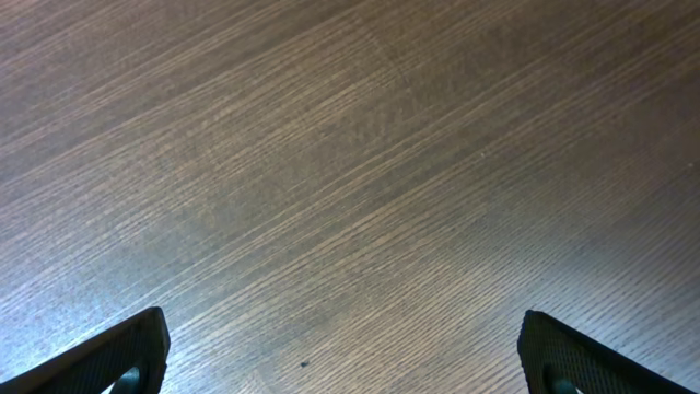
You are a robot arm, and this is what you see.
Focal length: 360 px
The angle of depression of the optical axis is 84°.
